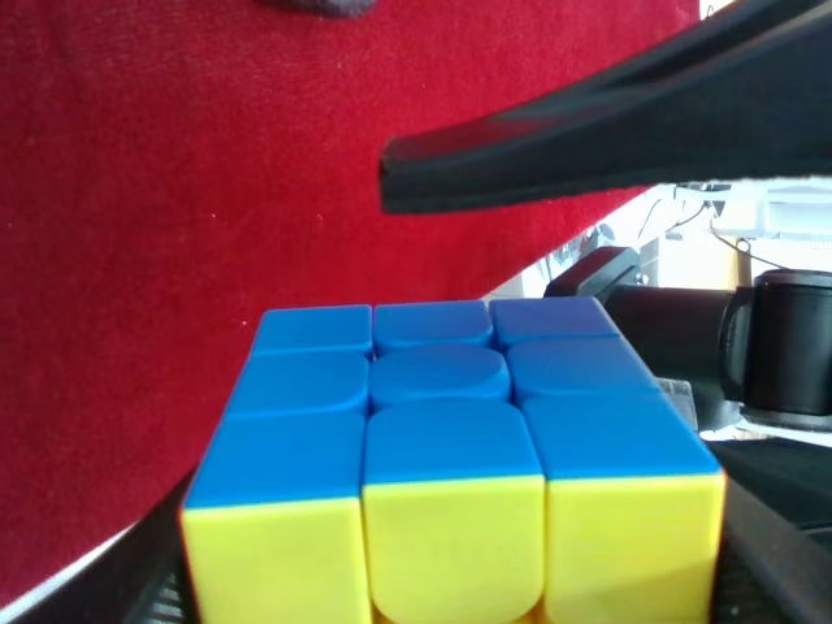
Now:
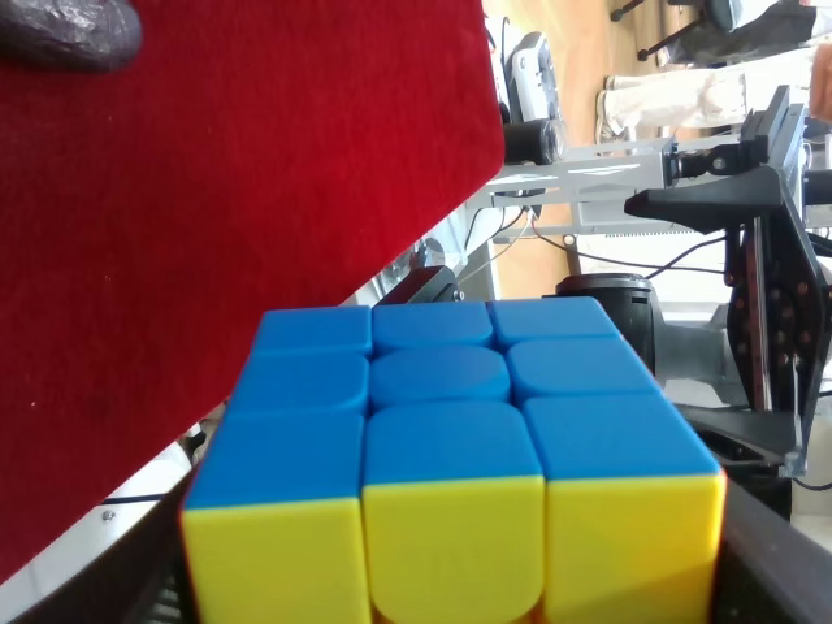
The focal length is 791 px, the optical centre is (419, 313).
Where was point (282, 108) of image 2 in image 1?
[492, 70]
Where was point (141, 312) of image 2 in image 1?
[343, 253]
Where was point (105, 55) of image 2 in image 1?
[347, 1]
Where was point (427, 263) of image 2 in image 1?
[603, 246]
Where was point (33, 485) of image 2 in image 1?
hidden
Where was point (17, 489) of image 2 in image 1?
[223, 399]
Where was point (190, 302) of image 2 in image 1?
[386, 250]
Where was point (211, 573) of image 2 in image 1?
moved
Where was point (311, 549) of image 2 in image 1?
moved
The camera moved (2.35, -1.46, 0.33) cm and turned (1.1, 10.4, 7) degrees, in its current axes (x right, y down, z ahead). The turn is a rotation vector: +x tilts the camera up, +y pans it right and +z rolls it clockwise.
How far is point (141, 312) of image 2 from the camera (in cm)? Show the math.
Same point in image 1: (343, 253)
Lens distortion: small
Corrected for the turn = (343, 253) rotated by (-1.1, -10.4, -7) degrees = (188, 285)
Shift in x = 188 − 141 = 47 px
Pixels from centre = 188 − 419 = -231 px
Depth = (focal length × move right − pixels from centre × move ahead) / shift = (791 × 2.35 − (-231) × 0.33) / 47 = (1858.85 − (-76.23)) / 47 = 1935.08 / 47 = 41.2 cm
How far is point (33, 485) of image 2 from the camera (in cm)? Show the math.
Same point in image 1: hidden, so can't triangulate
Depth ≈ 36.8 cm
